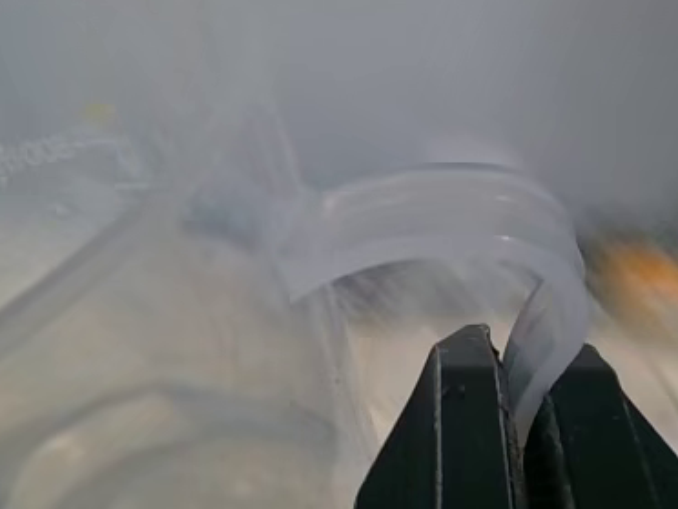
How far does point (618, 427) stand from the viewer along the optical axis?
0.067 metres

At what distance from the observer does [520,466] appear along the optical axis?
0.066 metres

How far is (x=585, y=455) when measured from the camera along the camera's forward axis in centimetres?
6.4

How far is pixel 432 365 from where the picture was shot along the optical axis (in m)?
0.083

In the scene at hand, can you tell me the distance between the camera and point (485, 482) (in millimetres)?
61

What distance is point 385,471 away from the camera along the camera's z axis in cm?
6.5

